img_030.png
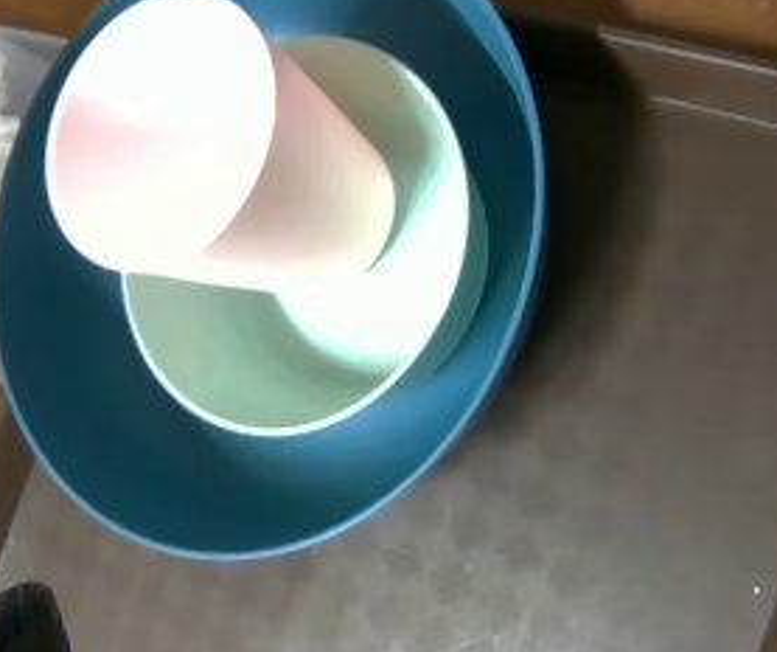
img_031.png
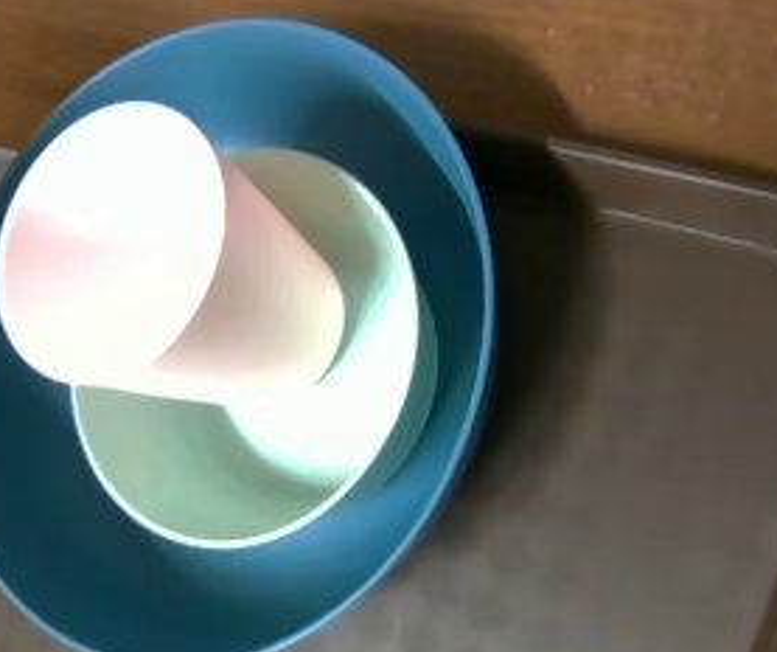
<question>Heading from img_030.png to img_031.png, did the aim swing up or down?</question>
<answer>Up.</answer>
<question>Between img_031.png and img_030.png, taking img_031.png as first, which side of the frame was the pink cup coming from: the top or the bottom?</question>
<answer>The bottom.</answer>
